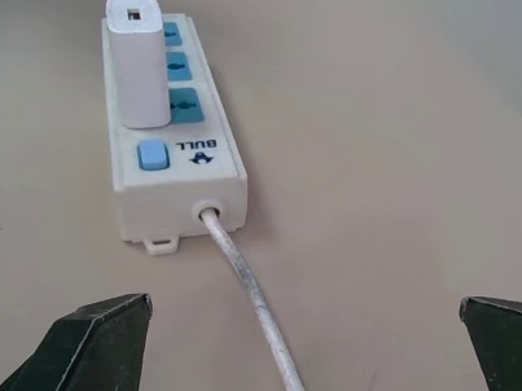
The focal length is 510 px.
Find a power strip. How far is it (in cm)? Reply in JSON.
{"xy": [176, 170], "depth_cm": 22.2}
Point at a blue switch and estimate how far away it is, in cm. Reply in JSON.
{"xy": [153, 158], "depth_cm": 21.9}
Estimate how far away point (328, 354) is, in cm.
20.8
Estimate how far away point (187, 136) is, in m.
0.239
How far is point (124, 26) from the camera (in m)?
0.210
